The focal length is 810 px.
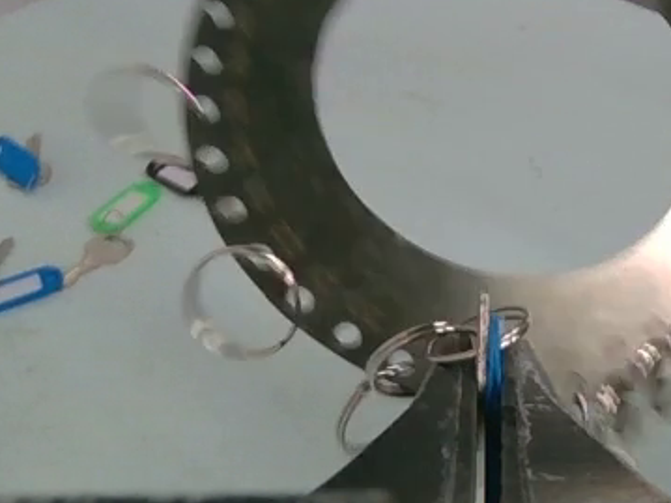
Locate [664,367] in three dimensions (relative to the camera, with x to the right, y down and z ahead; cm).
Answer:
(6.4, 2.3, 14.8)

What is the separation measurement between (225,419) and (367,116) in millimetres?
259

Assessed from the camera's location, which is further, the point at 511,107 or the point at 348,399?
the point at 511,107

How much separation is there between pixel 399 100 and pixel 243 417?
0.931ft

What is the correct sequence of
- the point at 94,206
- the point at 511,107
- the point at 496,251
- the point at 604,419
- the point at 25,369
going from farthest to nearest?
the point at 511,107, the point at 94,206, the point at 496,251, the point at 25,369, the point at 604,419

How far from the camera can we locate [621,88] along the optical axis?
0.61 metres

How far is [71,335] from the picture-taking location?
0.46 metres

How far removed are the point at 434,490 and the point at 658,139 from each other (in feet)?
1.78

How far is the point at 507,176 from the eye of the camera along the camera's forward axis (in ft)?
1.77

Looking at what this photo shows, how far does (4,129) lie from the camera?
23.21 inches

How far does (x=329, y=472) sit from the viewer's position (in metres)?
0.40

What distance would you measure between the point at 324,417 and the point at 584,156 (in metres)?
0.27

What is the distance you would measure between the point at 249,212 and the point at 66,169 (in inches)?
16.84

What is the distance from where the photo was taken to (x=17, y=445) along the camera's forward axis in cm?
41.8

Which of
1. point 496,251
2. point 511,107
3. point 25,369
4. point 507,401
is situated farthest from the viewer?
point 511,107

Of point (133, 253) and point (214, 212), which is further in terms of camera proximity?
point (133, 253)

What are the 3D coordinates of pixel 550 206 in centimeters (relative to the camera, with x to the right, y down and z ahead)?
(14.2, -3.0, 51.7)

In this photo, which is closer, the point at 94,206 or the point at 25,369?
the point at 25,369

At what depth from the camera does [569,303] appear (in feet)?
0.50

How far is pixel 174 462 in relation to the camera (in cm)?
40.6

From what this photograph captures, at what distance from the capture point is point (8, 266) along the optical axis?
0.50 meters

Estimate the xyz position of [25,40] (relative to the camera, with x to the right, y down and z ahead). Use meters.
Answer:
(-0.228, -0.160, 0.667)

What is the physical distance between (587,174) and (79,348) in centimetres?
33.2
